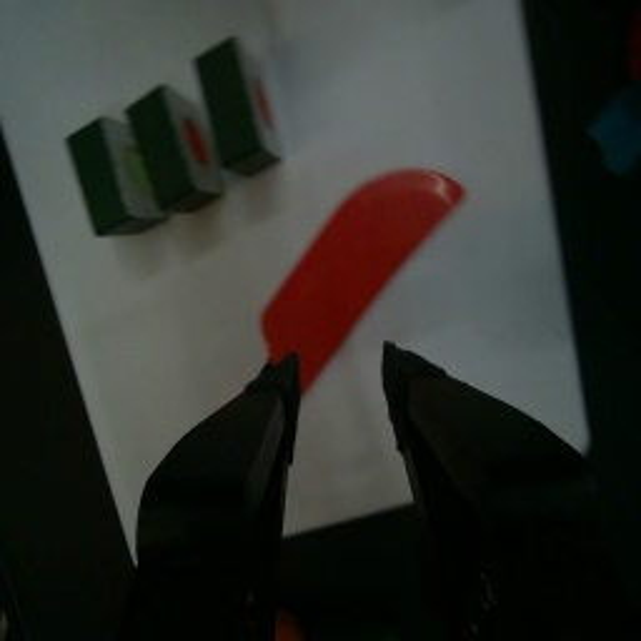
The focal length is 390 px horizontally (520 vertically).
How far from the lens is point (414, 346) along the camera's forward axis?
8.06 inches

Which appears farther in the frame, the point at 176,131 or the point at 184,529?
the point at 176,131

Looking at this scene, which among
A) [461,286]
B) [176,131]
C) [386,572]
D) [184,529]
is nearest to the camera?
[184,529]

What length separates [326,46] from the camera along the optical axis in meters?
0.193

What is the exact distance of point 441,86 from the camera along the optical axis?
188 mm

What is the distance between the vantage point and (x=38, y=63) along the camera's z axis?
21.4 cm

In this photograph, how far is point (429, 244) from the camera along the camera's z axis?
197 millimetres

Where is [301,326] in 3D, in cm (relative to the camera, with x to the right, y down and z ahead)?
(-1.1, 0.2, 21.0)

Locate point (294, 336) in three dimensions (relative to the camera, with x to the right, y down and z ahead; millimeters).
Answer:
(-16, 6, 211)

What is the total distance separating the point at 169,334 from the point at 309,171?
4.09 inches

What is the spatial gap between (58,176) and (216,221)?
0.313 ft

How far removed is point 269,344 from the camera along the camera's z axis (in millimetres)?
214

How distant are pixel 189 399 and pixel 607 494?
0.229 metres

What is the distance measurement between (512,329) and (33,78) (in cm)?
27.7

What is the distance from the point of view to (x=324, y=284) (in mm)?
206

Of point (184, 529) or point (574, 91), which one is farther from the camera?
point (574, 91)

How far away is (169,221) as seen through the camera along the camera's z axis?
213 millimetres

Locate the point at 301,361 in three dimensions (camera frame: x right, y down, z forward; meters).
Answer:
(-0.012, 0.016, 0.213)

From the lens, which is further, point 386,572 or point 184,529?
point 386,572

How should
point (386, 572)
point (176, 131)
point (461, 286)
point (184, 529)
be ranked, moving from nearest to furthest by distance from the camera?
1. point (184, 529)
2. point (176, 131)
3. point (461, 286)
4. point (386, 572)

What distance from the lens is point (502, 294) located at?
19.6 cm

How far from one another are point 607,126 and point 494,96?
0.173ft

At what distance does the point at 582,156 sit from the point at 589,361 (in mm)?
76
